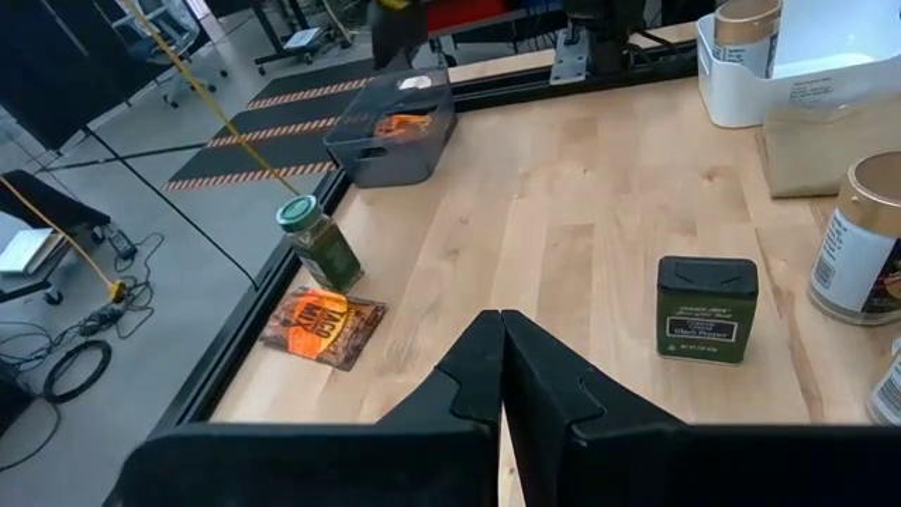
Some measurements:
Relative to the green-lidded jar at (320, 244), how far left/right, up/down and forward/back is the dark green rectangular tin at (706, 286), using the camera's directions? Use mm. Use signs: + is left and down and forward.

-297, 32, -177

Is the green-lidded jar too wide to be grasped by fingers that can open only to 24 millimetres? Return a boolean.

True

